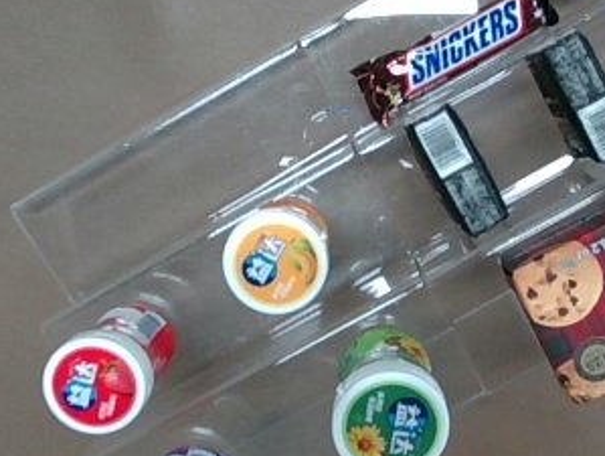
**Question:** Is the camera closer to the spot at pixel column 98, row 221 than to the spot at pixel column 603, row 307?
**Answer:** no

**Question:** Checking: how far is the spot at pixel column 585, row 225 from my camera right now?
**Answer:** It's roughly 421mm from the lens.

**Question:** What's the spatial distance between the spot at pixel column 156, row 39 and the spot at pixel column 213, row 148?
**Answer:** Close to 83mm.

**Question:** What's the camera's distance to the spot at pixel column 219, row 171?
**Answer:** It's about 578mm away.

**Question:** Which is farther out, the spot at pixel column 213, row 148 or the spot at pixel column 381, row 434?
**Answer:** The spot at pixel column 213, row 148 is the farther one.

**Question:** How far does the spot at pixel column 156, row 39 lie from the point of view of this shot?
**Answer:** 576mm or so.

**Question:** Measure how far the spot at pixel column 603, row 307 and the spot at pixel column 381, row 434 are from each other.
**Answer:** approx 137mm

